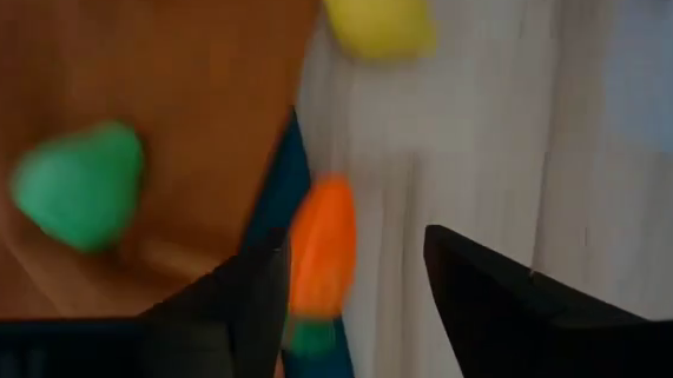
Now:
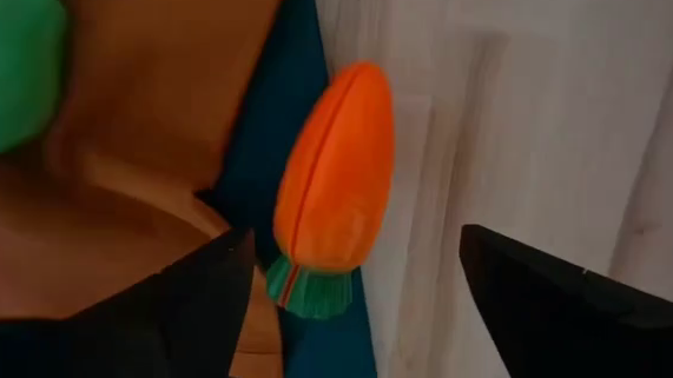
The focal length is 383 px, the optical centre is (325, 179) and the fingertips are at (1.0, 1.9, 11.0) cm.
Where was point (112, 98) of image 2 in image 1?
[171, 206]
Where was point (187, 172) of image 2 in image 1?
[217, 252]
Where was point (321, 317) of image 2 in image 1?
[313, 353]
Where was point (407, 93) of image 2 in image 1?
[365, 188]
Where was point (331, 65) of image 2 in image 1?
[313, 172]
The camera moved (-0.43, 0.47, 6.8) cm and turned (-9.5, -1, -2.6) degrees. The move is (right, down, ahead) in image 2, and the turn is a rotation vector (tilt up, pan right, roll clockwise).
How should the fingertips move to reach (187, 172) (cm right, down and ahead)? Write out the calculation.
In image 1: (217, 252)
Lens distortion: small
With the camera's turn undone = (217, 252) rotated by (9.5, 1, 2.6) degrees = (224, 183)
Shift in x = 224 - 187 = 37 px
Pixels from centre = 224 - 325 = -101 px
Depth = (focal length * move right - pixels from centre * move ahead) / shift = (383 * (-0.43) - (-101) * 6.8) / 37 = (-164.69 - (-686.8)) / 37 = 522.11 / 37 = 14.1 cm
Right of the camera = (x - centre x) * depth / focal length = (187 - 325) * 14.1 / 383 = -5.1 cm
Down from the camera = (y - centre y) * depth / focal length = (172 - 179) * 14.1 / 383 = -0.3 cm
Offset = (right, down, depth) - fingertips = (-5.1, -0.3, 14.1) - (1.0, 1.9, 11.0) = (-6.1, -2.2, 3.1) cm
Would the fingertips close on that exact spot? no
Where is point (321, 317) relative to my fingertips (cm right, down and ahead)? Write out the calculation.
In image 1: (313, 353)
Lens distortion: small
With the camera's turn undone = (313, 353) rotated by (9.5, 1, 2.6) degrees = (314, 281)
Shift in y = 281 - 317 = -36 px
Pixels from centre = 281 - 179 = 102 px
Depth = (focal length * move down - pixels from centre * move ahead) / shift = (383 * 0.47 - 102 * 6.8) / (-36) = (180.01 - 693.6) / (-36) = -513.59 / (-36) = 14.3 cm
Right of the camera = (x - centre x) * depth / focal length = (321 - 325) * 14.3 / 383 = -0.1 cm
Down from the camera = (y - centre y) * depth / focal length = (317 - 179) * 14.3 / 383 = 5.2 cm
Offset = (right, down, depth) - fingertips = (-0.1, 5.2, 14.3) - (1.0, 1.9, 11.0) = (-1.1, 3.3, 3.3) cm
Would the fingertips close on that exact spot? no
